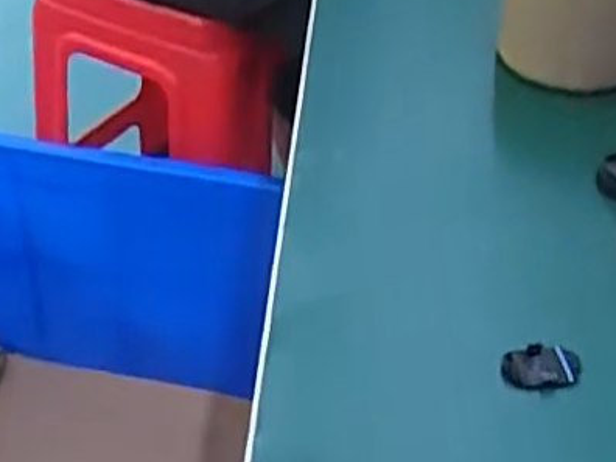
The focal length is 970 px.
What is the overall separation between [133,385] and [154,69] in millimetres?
366

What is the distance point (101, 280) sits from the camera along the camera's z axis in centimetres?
103.1

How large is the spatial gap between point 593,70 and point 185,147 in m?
0.73

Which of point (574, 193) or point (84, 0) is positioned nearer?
point (574, 193)

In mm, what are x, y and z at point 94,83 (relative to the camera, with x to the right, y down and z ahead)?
(-262, -182, 1172)

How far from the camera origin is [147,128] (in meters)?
1.35

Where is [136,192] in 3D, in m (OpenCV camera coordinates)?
(-0.168, -0.038, 0.939)

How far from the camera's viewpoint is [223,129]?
3.351ft

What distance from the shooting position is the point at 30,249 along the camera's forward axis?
3.311ft

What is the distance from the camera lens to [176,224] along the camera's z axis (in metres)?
0.97

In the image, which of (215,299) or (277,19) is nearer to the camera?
(277,19)

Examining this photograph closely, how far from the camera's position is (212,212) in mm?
958

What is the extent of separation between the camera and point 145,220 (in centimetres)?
97.0

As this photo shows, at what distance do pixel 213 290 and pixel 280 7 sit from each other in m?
0.33

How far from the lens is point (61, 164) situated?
0.92 metres

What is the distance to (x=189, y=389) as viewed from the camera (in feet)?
3.59

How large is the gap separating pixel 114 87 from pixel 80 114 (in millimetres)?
119

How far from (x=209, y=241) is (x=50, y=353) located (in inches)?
10.14

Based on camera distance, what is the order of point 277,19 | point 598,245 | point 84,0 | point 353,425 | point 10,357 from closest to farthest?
point 353,425 < point 598,245 < point 277,19 < point 84,0 < point 10,357

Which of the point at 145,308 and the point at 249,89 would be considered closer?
the point at 249,89

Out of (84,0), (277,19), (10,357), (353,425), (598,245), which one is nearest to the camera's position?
(353,425)

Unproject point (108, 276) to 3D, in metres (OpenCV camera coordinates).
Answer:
(-0.215, 0.049, 1.028)

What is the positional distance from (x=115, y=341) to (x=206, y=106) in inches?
11.53
